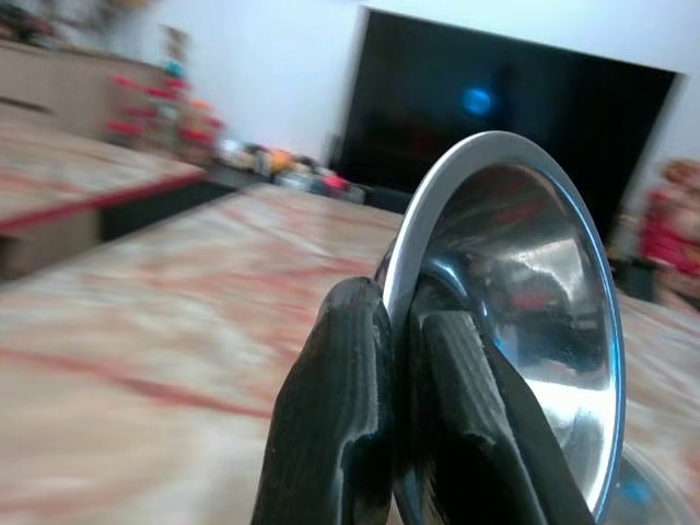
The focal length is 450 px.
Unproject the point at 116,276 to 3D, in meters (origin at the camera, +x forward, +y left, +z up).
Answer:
(0.448, 0.240, -0.011)

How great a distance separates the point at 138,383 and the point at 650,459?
1.270ft

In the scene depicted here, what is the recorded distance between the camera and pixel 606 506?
144 millimetres

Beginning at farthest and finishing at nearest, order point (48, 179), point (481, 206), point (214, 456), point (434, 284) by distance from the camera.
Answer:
point (48, 179) > point (214, 456) > point (481, 206) > point (434, 284)

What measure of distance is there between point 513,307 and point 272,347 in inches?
10.07

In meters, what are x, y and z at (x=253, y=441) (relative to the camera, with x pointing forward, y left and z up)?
(0.280, 0.062, -0.112)

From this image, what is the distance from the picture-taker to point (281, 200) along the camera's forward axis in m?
0.895

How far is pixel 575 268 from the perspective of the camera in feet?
0.540

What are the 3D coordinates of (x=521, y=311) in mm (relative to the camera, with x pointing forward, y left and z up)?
(171, -66, -18)

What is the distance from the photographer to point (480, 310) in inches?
6.72

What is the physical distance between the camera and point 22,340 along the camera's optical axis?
1.072 ft

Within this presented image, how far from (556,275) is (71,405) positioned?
0.954ft

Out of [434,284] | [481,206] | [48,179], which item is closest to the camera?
[434,284]

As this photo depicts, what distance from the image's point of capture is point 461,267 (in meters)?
0.166

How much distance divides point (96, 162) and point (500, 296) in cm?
96.3

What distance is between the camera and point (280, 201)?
893 mm

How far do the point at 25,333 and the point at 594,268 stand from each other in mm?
384

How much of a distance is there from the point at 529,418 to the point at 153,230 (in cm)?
61.5

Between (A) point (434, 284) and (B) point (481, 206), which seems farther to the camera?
(B) point (481, 206)

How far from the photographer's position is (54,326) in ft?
1.147

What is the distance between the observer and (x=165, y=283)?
452 mm

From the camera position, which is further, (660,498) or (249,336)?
(249,336)

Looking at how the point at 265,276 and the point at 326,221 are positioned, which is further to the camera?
the point at 326,221
